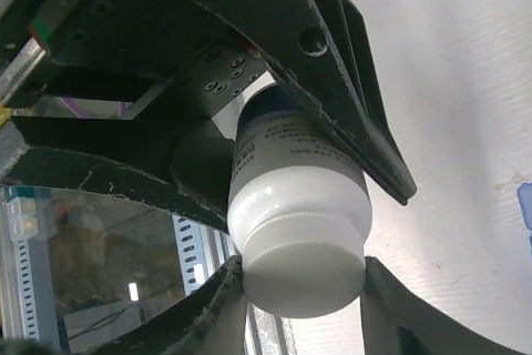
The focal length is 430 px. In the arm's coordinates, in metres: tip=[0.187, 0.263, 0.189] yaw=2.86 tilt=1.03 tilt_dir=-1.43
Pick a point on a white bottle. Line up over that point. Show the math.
White bottle: at (299, 219)
Spot straight below the gripper: (449, 243)
Error right in the picture ≈ 0.012 m (as if seen from straight overhead; perspective puts the point's pixel left of the landing spot)
Error up in the picture ≈ 0.016 m
Picture right, in the arm's axes = (cos(yaw), sin(yaw)) = (cos(2.86), sin(2.86)) = (-0.961, 0.278)
Picture up, in the arm's axes = (-sin(yaw), cos(yaw)) = (-0.278, -0.961)
Move = error right * picture right + error up * picture up = 0.012 * (-0.961, 0.278) + 0.016 * (-0.278, -0.961) = (-0.016, -0.012) m
Target = tip + move = (0.187, 0.263) + (-0.016, -0.012) = (0.171, 0.251) m
Distance to move = sqrt((-0.016)^2 + (-0.012)^2) = 0.02000 m
Lined up already (within 0.02 m)? 0.02000 >= 0.02, so no
